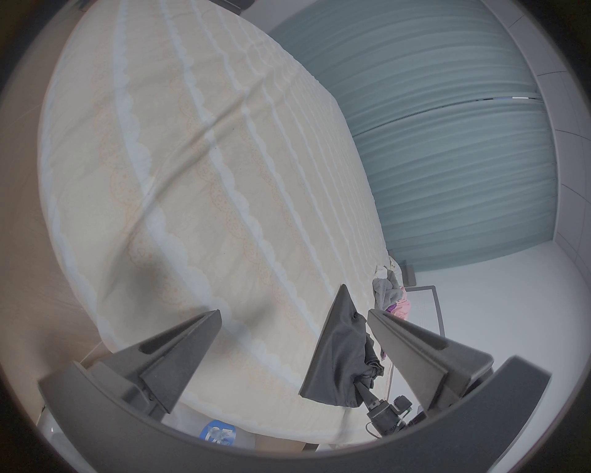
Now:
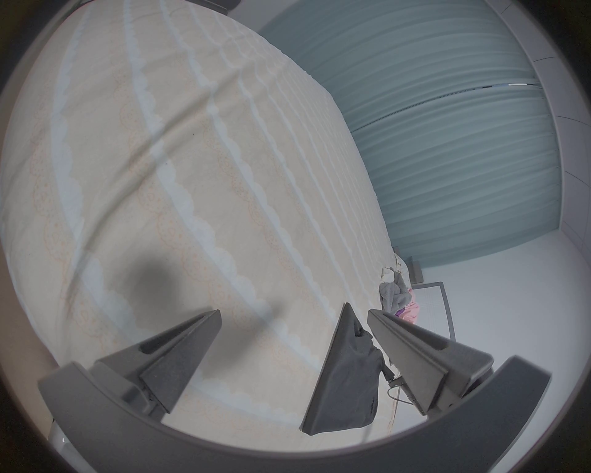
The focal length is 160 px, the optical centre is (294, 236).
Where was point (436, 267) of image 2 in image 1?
[430, 271]
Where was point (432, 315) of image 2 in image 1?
[423, 316]
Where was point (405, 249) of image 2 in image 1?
[399, 253]
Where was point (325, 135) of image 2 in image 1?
[329, 138]
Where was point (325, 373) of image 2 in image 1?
[325, 342]
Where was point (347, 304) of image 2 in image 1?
[343, 285]
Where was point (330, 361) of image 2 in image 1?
[329, 332]
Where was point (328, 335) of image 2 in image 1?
[327, 309]
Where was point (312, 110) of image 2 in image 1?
[319, 114]
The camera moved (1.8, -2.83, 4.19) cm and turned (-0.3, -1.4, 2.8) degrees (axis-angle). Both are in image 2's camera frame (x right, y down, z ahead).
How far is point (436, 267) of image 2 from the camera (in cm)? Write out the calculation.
Same point in image 1: (430, 271)
Lens distortion: too large to triangulate
Depth by eye ~ 145.7 cm
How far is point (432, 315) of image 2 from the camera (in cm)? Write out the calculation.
Same point in image 1: (423, 316)
Lens distortion: too large to triangulate
Depth by eye ~ 105.2 cm
